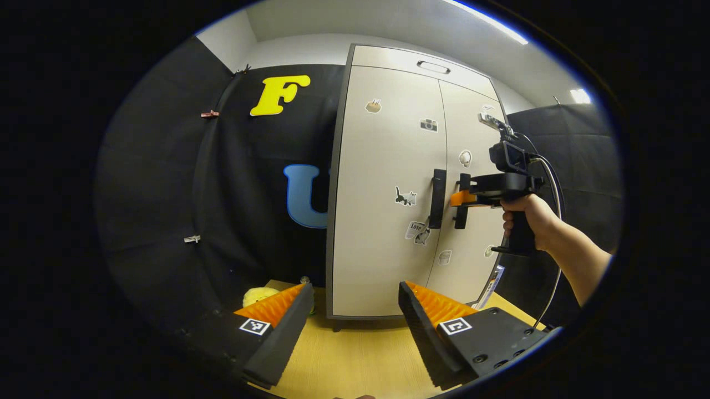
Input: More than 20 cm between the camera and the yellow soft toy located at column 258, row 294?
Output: yep
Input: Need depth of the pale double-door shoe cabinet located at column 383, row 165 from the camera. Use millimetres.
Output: About 380 mm from the camera.
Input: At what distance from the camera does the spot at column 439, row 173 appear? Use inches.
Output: The depth is 13.7 in.
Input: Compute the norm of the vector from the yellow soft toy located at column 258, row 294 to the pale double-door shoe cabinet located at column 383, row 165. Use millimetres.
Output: ~624 mm
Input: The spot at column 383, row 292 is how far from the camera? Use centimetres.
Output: Somewhere near 41.3 cm.
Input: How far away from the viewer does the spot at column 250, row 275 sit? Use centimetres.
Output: Around 78.9 cm.
